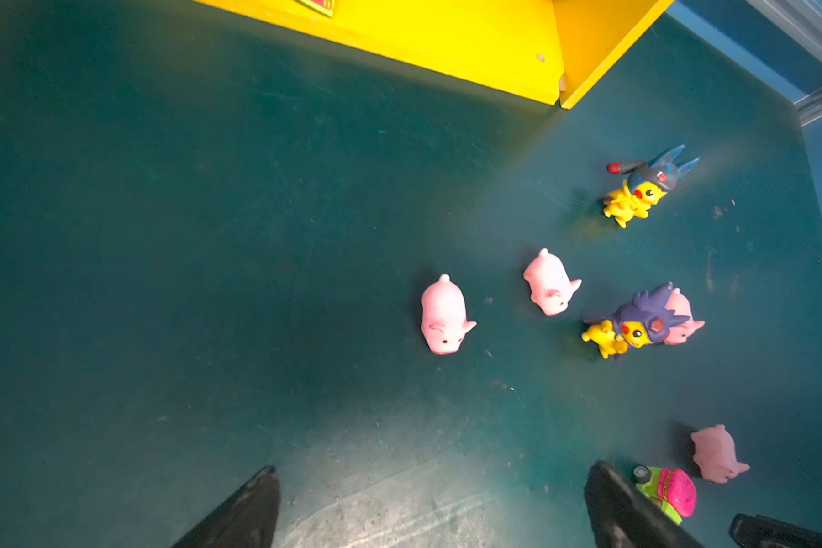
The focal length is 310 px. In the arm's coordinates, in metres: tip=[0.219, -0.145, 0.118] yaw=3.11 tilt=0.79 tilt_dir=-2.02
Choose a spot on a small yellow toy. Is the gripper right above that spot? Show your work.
Small yellow toy: at (653, 179)
Spot straight below the gripper: (367, 425)
Offset right in the picture ≈ 0.229 m
Offset up in the picture ≈ 0.182 m
Picture right, in the arm's axes = (cos(yaw), sin(yaw)) = (cos(3.11), sin(3.11)) = (-1.000, 0.032)
Picture up, in the arm's axes = (-sin(yaw), cos(yaw)) = (-0.032, -1.000)
Move = offset right · picture right + offset up · picture up = 0.229 · (-1.000, 0.032) + 0.182 · (-0.032, -1.000) = (-0.235, -0.175) m
Goal = tip + move = (0.219, -0.145) + (-0.235, -0.175) = (-0.016, -0.320) m
Length of the move = √((-0.235)² + (-0.175)²) = 0.293 m
Lined up (within 0.02 m)? 0.293 ≥ 0.02, so no
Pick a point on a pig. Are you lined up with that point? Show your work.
Pig: at (445, 326)
Spot straight below the gripper: (367, 425)
Offset right in the picture ≈ 0.044 m
Offset up in the picture ≈ 0.056 m
Picture right, in the arm's axes = (cos(yaw), sin(yaw)) = (cos(3.11), sin(3.11)) = (-1.000, 0.032)
Picture up, in the arm's axes = (-sin(yaw), cos(yaw)) = (-0.032, -1.000)
Move = offset right · picture right + offset up · picture up = 0.044 · (-1.000, 0.032) + 0.056 · (-0.032, -1.000) = (-0.046, -0.055) m
Goal = tip + move = (0.219, -0.145) + (-0.046, -0.055) = (0.173, -0.200) m
Length of the move = √((-0.046)² + (-0.055)²) = 0.072 m
Lined up (within 0.02 m)? 0.072 ≥ 0.02, so no
